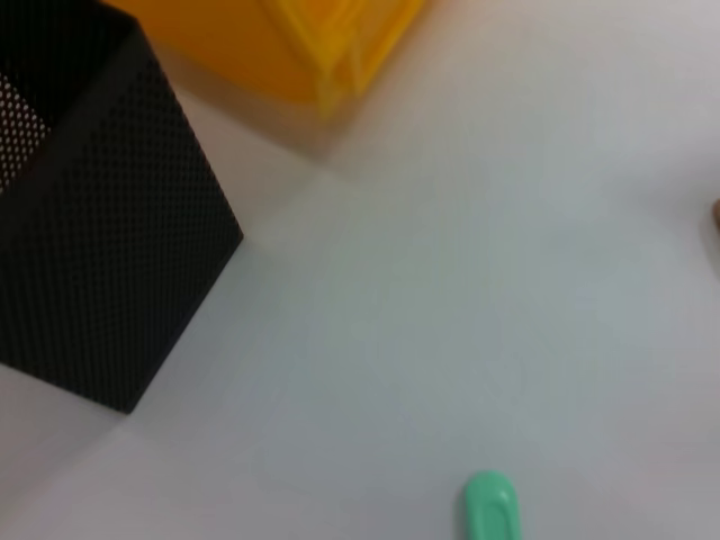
The point at (538, 132) lies at roughly 0.25 m from the camera.
Of the point at (358, 122) and the point at (520, 455), the lower depth value goes to the point at (520, 455).
Judging by eye, the point at (250, 429) is 0.22 m from the camera.
